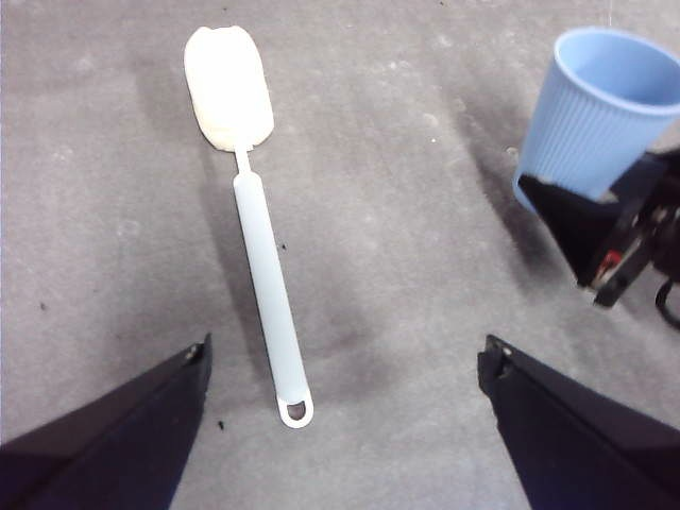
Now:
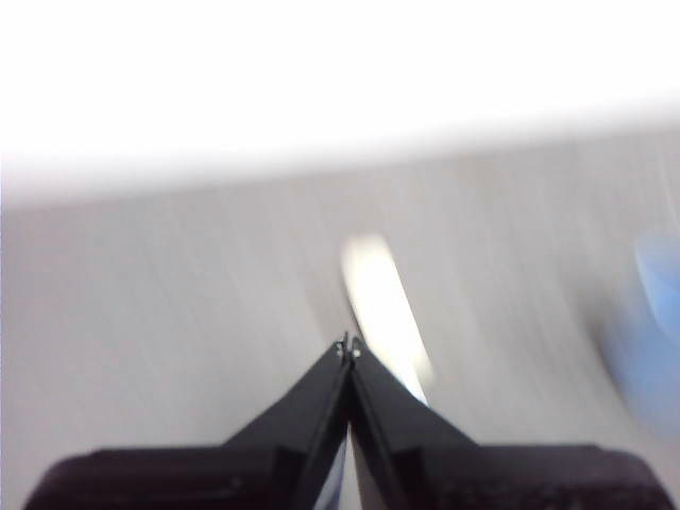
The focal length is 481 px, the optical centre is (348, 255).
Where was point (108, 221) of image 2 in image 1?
out of view
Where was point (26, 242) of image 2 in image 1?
out of view
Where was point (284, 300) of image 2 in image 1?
[109, 77]
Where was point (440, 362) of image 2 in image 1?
[310, 180]
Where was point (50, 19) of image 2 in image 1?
out of view
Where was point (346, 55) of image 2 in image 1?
out of view
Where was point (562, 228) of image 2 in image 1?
[491, 29]
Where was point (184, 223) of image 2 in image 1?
out of view
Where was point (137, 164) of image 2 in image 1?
out of view
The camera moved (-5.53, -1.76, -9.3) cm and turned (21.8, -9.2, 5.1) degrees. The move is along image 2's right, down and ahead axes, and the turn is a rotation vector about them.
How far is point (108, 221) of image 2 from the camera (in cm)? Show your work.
Same point in image 1: out of view, so can't triangulate
Depth ≈ 59.6 cm
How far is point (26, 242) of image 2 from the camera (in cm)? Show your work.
Same point in image 1: out of view, so can't triangulate
Depth ≈ 55.9 cm
